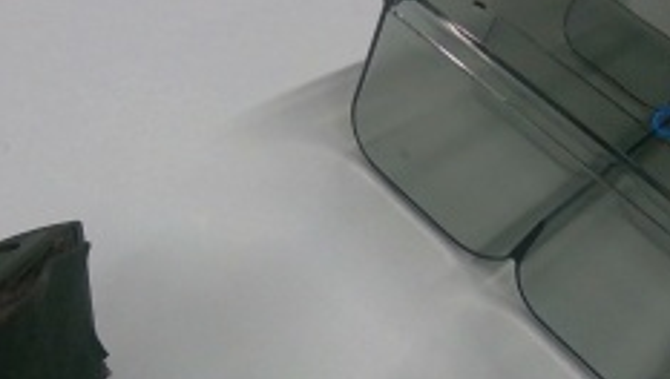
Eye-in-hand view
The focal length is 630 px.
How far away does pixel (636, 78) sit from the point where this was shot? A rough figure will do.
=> Somewhere near 24cm.
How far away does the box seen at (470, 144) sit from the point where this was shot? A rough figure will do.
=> Somewhere near 15cm.
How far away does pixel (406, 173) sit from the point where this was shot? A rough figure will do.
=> Somewhere near 17cm.
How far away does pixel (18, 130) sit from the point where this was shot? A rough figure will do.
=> Somewhere near 16cm.
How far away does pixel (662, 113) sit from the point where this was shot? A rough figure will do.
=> Somewhere near 22cm.
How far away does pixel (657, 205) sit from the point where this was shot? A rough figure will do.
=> Somewhere near 12cm.
